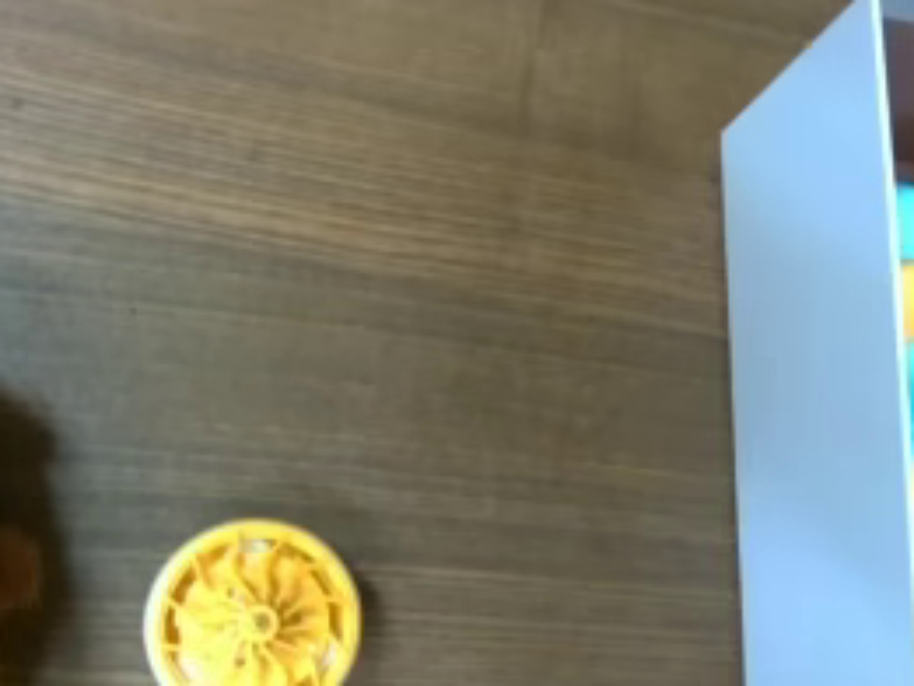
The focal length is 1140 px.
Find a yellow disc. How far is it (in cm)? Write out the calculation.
Location: (257, 607)
Opposite edges: (145, 626), (358, 626)
Span in pixels = 358 - 145 = 213 px
Actual span ≈ 5.0 cm
Depth = focal length · actual span / span in pixels = 1140 · 5.0 / 213 = 26.8 cm
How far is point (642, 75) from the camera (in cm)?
36.2
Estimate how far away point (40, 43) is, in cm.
30.5
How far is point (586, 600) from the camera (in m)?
0.328
